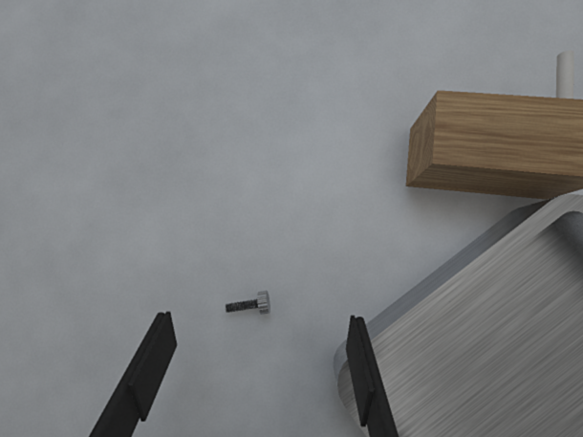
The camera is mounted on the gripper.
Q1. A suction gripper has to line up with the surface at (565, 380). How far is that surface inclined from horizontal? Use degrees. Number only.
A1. 0

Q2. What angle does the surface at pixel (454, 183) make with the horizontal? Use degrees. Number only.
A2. 90

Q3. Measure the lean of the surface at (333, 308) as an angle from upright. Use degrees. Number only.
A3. 90

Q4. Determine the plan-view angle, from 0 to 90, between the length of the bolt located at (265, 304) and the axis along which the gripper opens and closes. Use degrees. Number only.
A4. 10

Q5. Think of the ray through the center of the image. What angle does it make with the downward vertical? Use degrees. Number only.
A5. 10

